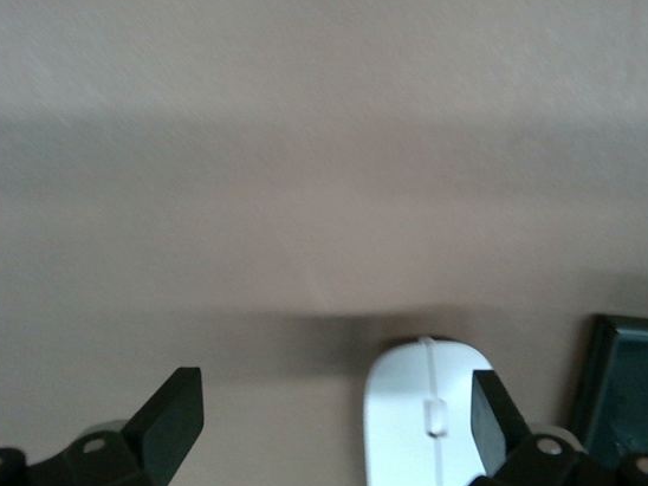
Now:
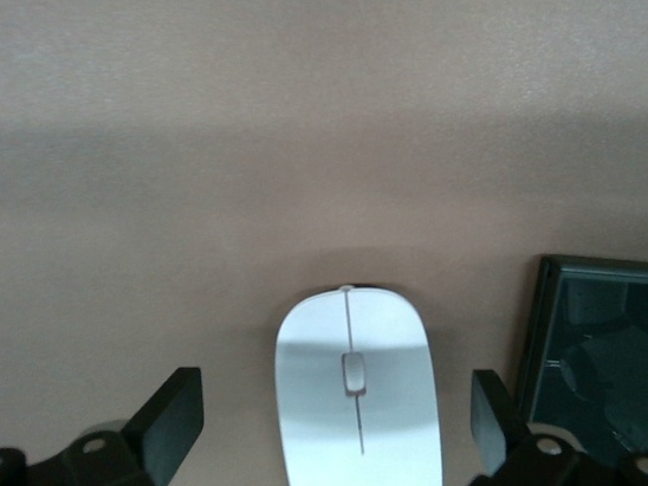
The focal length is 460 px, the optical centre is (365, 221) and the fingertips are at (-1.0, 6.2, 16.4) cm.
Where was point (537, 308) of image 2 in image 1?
[591, 361]
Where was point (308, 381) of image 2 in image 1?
[394, 423]
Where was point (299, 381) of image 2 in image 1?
[386, 422]
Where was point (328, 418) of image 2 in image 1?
[412, 455]
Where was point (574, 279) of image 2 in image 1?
[629, 341]
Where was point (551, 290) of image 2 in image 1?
[606, 348]
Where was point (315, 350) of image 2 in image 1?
[400, 396]
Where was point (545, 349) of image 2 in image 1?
[599, 401]
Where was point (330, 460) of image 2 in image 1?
out of view
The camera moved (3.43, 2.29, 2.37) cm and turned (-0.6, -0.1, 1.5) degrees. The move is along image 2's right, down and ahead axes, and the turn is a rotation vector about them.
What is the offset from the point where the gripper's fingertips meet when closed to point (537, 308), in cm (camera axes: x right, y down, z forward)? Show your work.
In image 1: (591, 361)
Lens distortion: small
Corrected for the turn = (591, 361) rotated by (0.6, 0.1, -1.5) degrees = (595, 350)
Parallax in x = 595 - 537 = 58 px
Pixels from centre = 595 - 365 = 230 px
Depth = (focal length * move right - pixels from centre * move ahead) / parallax = (460 * 3.43 - 230 * 2.37) / 58 = (1577.8 - 545.1) / 58 = 1032.7 / 58 = 17.8 cm
Right of the camera = (x - centre x) * depth / focal length = (537 - 365) * 17.8 / 460 = 6.7 cm
Down from the camera = (y - centre y) * depth / focal length = (308 - 221) * 17.8 / 460 = 3.4 cm
From the fingertips = (right, down, depth) - fingertips = (6.7, 3.4, 17.8) - (-1.0, 6.2, 16.4) = (7.7, -2.8, 1.4) cm
Between the fingers? no
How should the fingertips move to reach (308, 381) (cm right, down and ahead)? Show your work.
In image 1: (394, 423)
Lens distortion: small
Corrected for the turn = (394, 423) rotated by (0.6, 0.1, -1.5) degrees = (400, 416)
Parallax in x = 400 - 308 = 92 px
Pixels from centre = 400 - 365 = 35 px
Depth = (focal length * move right - pixels from centre * move ahead) / parallax = (460 * 3.43 - 35 * 2.37) / 92 = (1577.8 - 82.95) / 92 = 1494.85 / 92 = 16.2 cm
Right of the camera = (x - centre x) * depth / focal length = (308 - 365) * 16.2 / 460 = -2.0 cm
Down from the camera = (y - centre y) * depth / focal length = (381 - 221) * 16.2 / 460 = 5.6 cm
From the fingertips = (right, down, depth) - fingertips = (-2.0, 5.6, 16.2) - (-1.0, 6.2, 16.4) = (-1.0, -0.6, -0.2) cm
Between the fingers? yes
